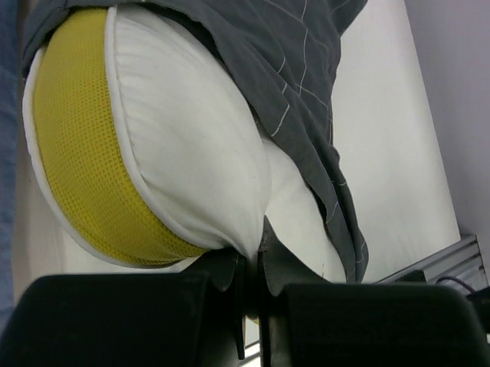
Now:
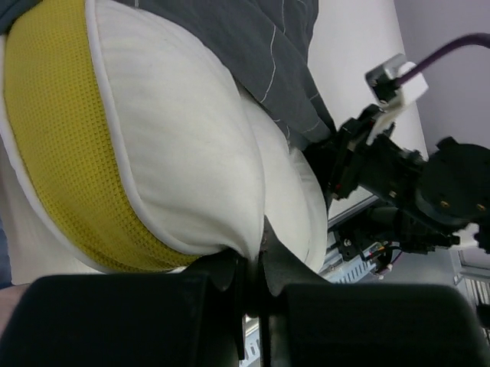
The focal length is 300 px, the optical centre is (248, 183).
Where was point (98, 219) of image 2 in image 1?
moved
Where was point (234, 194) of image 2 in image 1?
moved
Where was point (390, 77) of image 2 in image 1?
moved
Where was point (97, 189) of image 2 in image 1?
moved
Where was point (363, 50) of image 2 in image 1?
[388, 125]
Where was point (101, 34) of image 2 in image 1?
moved
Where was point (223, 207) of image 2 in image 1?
moved
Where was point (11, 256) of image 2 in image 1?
hidden
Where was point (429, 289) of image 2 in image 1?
on the gripper
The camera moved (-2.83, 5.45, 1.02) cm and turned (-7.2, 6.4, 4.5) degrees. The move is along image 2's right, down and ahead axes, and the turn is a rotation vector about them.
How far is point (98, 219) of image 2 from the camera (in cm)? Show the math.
Same point in image 1: it moved, so can't triangulate
Depth by eye: about 10.3 cm
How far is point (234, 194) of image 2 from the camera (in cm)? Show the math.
Same point in image 1: it moved, so can't triangulate
Depth by eye: about 10.6 cm
